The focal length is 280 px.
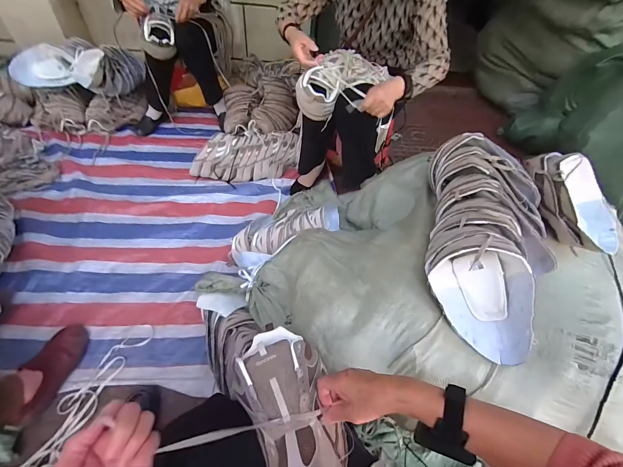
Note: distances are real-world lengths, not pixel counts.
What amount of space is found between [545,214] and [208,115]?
1.62m

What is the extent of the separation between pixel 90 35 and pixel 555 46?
2.48 m

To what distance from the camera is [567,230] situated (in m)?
0.60

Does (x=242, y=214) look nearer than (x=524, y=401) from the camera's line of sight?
No

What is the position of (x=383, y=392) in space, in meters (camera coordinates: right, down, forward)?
(0.093, 0.208, 0.369)

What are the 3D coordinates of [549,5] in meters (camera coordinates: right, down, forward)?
(1.137, -1.089, 1.354)

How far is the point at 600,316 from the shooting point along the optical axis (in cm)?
58.1

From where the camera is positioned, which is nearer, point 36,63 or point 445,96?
point 36,63

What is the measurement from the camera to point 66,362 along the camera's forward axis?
76.3 cm

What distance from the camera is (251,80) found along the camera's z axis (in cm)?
170.6

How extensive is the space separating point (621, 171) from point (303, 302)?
1.23m

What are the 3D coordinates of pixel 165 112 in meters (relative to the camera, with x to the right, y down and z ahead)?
(-0.737, -0.611, 1.430)

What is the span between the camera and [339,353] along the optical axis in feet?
1.82

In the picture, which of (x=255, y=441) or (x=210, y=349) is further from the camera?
(x=210, y=349)

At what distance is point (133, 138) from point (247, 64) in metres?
0.76

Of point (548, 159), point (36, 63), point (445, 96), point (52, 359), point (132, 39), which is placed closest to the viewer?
point (548, 159)

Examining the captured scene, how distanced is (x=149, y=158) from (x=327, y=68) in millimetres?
967

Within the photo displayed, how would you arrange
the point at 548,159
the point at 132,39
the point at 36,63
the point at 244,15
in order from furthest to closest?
the point at 244,15, the point at 132,39, the point at 36,63, the point at 548,159

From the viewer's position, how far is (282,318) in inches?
27.04

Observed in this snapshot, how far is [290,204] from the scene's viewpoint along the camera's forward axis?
1218 millimetres

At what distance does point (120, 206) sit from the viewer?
3.727ft

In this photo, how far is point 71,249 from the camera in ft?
3.27

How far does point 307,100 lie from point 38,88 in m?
1.27
